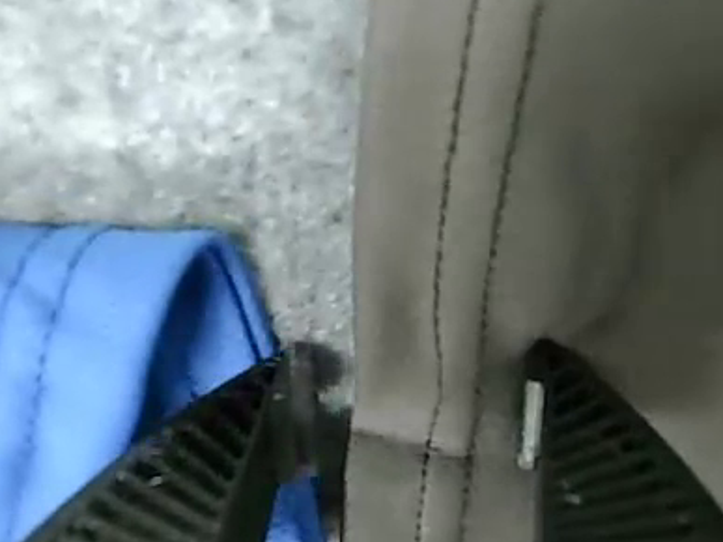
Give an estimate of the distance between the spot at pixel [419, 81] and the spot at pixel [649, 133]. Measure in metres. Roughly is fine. 0.03
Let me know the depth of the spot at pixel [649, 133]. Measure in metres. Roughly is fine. 0.10
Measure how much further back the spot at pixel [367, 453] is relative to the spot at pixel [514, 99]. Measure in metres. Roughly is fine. 0.03
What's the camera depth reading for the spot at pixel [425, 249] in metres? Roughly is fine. 0.10
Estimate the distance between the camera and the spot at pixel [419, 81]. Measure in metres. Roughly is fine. 0.09
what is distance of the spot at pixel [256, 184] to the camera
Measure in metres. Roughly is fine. 0.10
